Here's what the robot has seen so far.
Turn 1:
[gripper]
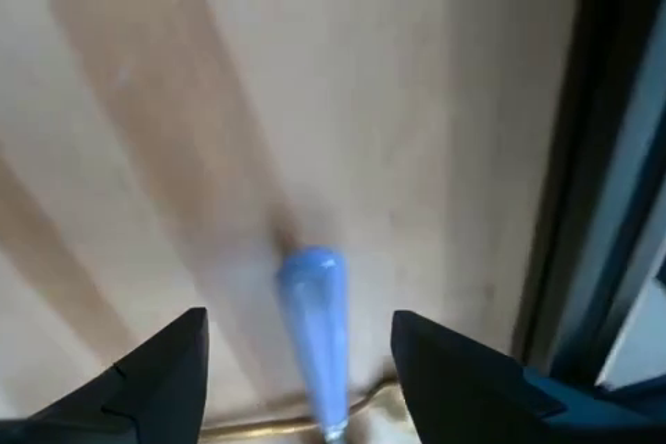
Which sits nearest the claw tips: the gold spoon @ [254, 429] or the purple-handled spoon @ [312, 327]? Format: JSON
{"estimate": "purple-handled spoon"}
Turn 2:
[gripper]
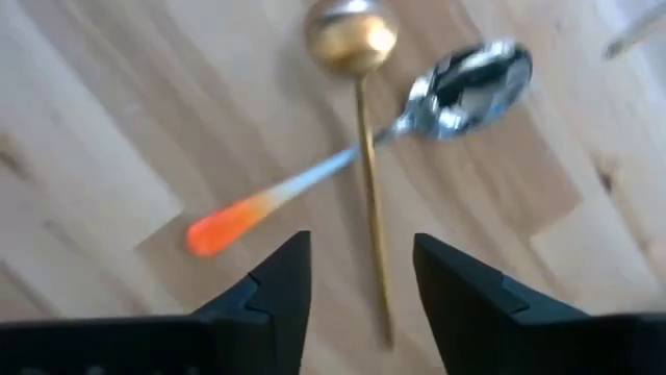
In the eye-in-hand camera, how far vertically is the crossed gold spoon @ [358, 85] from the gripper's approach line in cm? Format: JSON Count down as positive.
{"down_cm": -4.6}
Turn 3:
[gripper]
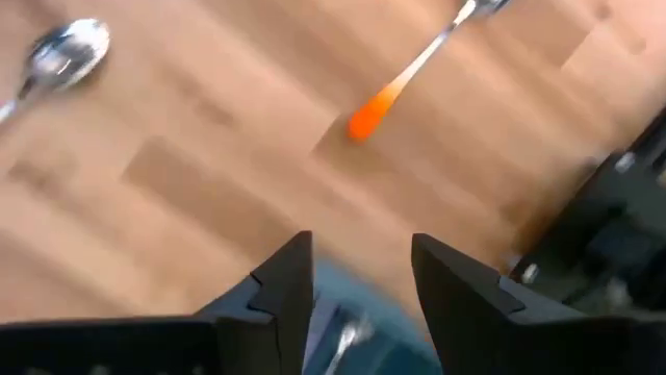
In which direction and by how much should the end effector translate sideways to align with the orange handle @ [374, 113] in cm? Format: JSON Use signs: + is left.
{"left_cm": -1.5}
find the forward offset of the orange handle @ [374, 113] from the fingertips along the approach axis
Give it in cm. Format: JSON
{"estimate_cm": 15.9}
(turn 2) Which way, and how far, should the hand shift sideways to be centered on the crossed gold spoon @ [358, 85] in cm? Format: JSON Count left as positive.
{"left_cm": 0.2}
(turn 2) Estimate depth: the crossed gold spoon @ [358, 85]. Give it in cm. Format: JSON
{"estimate_cm": 15.5}
